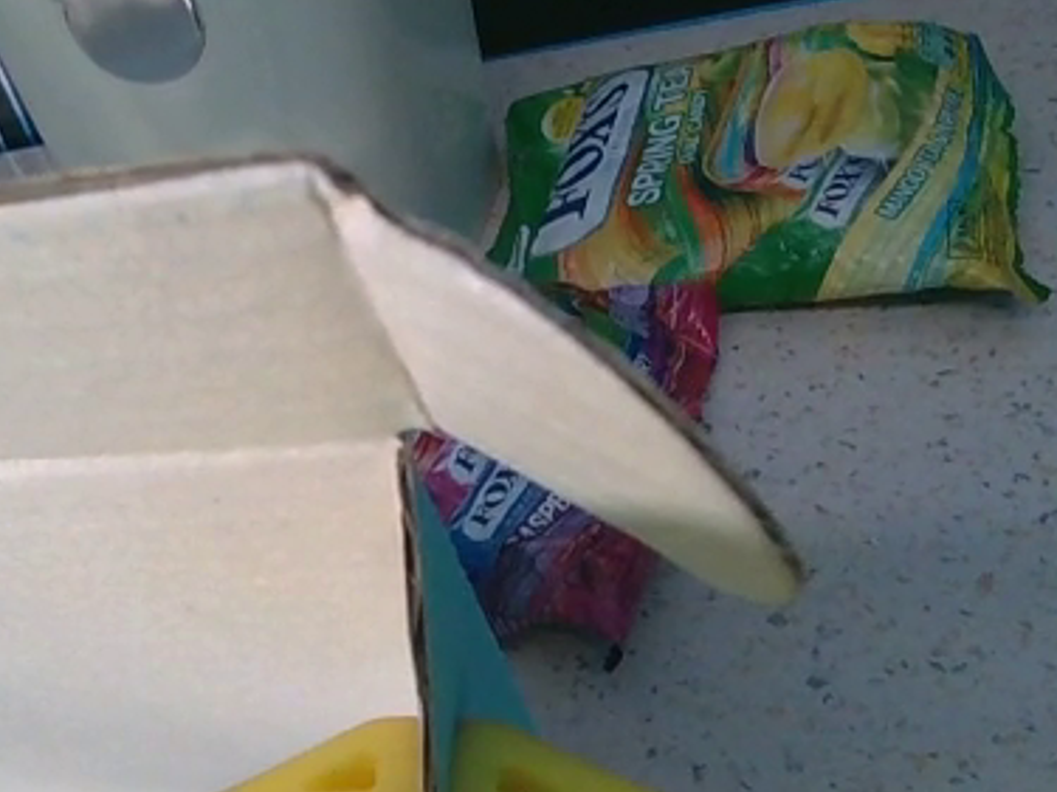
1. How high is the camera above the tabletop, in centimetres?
The camera is at 20.0 cm.
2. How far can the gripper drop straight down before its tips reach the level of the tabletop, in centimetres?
The drop is 11.7 cm.
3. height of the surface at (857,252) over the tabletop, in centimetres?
It's 2.5 cm up.
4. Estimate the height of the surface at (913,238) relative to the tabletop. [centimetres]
It's 2.7 cm up.
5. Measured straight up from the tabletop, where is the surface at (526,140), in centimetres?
It's 2.0 cm up.
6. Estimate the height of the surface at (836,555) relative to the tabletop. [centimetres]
It's 0.0 cm up.
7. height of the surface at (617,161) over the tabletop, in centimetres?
It's 2.8 cm up.
